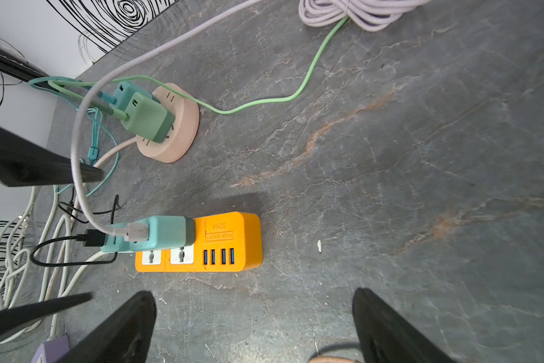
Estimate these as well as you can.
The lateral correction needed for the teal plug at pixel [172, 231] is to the left.
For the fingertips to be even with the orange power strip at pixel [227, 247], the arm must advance 8 centimeters.
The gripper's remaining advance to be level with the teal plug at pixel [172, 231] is 9 centimeters.
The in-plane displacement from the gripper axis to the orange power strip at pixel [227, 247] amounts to 2 centimeters to the left and 5 centimeters down.
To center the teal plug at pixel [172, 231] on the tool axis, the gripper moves 7 centimeters to the left and 4 centimeters down.
